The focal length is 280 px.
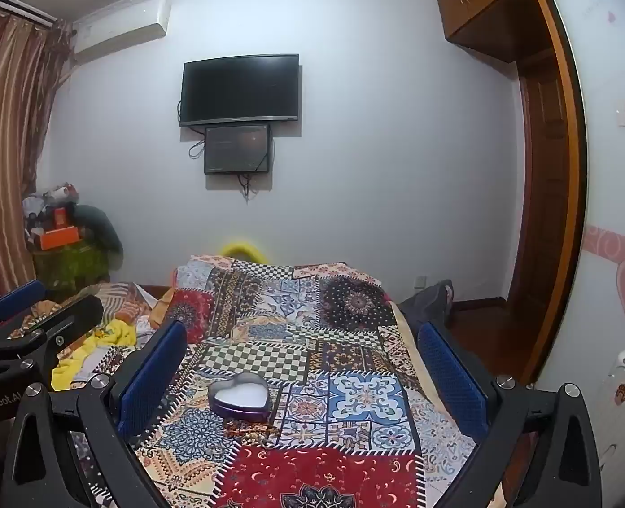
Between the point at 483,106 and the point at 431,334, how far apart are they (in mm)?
2175

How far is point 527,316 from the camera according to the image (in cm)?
156.2

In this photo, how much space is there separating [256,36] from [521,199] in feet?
7.308

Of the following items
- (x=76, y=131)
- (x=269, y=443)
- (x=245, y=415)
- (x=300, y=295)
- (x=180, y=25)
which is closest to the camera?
(x=269, y=443)

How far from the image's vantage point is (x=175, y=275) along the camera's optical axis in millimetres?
907

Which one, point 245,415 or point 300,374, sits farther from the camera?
point 300,374

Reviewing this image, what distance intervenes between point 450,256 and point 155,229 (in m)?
2.062

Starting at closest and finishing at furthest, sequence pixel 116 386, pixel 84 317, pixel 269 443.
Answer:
pixel 116 386 < pixel 84 317 < pixel 269 443

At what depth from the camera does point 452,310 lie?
193.0cm

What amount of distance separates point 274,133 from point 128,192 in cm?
107.5

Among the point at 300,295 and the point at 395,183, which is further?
the point at 395,183

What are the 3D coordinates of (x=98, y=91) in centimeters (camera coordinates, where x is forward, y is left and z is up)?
(132.4, 157.3, 119.6)

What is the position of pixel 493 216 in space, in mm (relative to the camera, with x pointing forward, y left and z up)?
(1758, -1369, 272)

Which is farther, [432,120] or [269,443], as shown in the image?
[432,120]

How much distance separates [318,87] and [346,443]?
67.78 inches

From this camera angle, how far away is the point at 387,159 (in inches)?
63.69

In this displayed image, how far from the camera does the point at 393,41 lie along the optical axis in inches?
54.84

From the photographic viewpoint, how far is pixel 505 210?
175.3cm

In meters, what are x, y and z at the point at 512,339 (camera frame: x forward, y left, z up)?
(1.505, -1.404, -0.607)

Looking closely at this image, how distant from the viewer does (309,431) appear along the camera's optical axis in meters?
0.346

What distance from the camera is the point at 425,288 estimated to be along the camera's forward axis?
1.740 m

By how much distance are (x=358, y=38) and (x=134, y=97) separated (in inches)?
61.66

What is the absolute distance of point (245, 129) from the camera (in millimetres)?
1453
